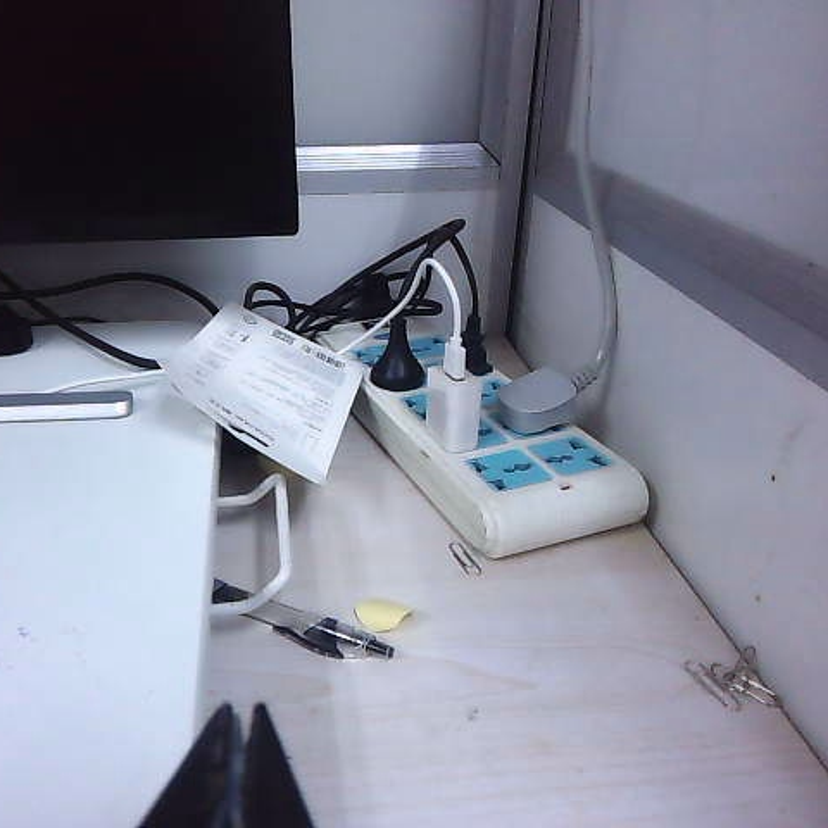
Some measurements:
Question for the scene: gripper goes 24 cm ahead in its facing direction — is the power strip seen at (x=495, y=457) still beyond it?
Yes.
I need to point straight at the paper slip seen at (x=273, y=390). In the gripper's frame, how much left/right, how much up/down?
The sideways and vertical offset from the gripper's axis to the paper slip seen at (x=273, y=390) is 2.4 cm left and 14.8 cm down.
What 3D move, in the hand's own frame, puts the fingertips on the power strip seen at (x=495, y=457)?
You'd move 10.3 cm right, 16.9 cm down and 29.9 cm forward.
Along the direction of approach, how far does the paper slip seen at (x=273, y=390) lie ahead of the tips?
33.5 cm ahead.
